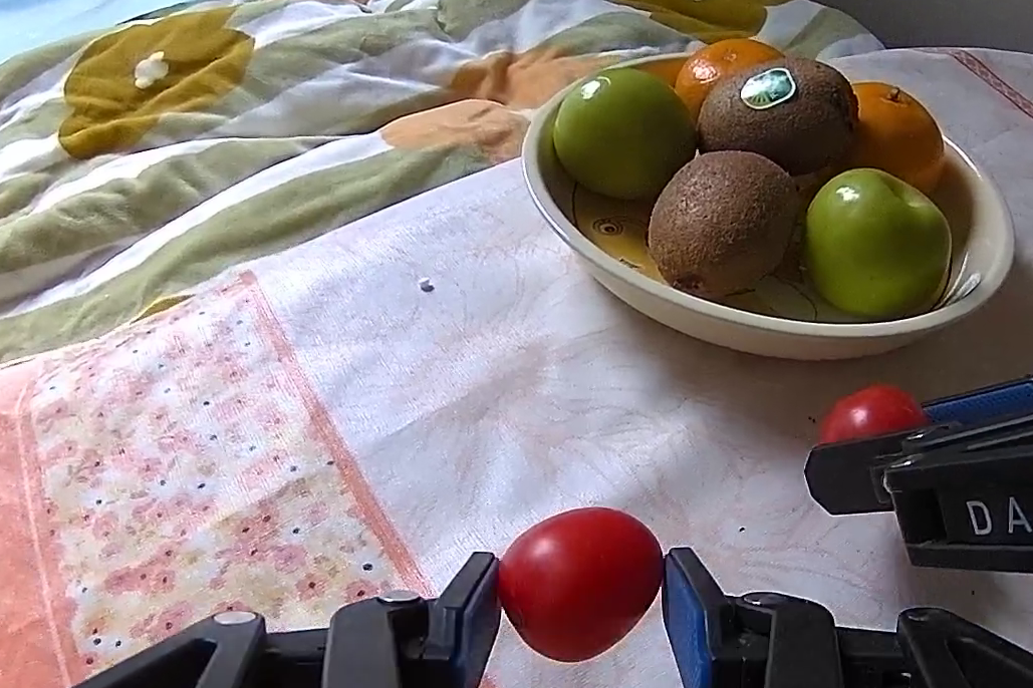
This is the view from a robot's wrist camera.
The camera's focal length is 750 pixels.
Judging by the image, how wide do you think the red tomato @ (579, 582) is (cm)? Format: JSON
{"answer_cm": 3.2}
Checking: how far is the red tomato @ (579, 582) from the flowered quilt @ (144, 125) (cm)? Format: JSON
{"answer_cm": 79.0}
